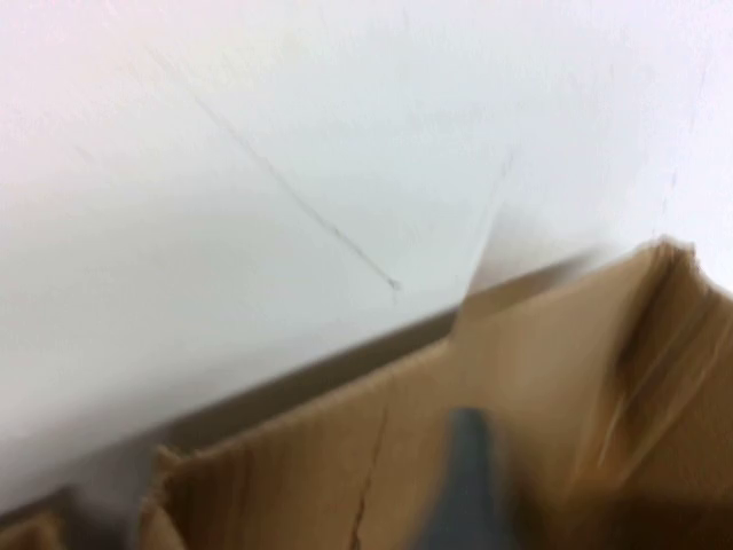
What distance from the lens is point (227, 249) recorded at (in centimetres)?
23.0

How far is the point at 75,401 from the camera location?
8.91 inches

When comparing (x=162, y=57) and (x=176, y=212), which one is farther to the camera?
(x=176, y=212)

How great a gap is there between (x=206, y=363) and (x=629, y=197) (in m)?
0.220

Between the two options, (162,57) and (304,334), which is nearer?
(162,57)

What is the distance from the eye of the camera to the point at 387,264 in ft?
0.931

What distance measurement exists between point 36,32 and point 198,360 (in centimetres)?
12.0

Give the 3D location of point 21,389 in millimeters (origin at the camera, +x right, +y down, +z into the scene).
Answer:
(-105, 32, 215)

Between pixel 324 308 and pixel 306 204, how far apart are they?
51 mm

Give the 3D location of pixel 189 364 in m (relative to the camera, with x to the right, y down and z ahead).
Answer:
(-0.062, 0.029, 0.248)

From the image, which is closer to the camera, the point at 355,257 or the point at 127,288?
the point at 127,288

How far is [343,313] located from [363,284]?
0.047 feet

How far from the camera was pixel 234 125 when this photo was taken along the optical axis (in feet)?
0.683

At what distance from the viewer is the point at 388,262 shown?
0.930 feet

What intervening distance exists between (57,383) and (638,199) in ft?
0.904

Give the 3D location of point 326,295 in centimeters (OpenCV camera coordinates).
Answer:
(-1.4, 0.4, 27.1)

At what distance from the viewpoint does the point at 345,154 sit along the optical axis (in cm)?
23.6

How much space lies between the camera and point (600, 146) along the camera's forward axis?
0.309 meters

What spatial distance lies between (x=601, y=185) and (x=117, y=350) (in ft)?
0.741

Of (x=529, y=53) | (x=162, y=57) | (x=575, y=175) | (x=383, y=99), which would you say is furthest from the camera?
(x=575, y=175)

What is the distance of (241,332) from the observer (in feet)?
0.837

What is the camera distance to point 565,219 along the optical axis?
32.4 cm

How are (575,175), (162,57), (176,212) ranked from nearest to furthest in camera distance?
(162,57)
(176,212)
(575,175)
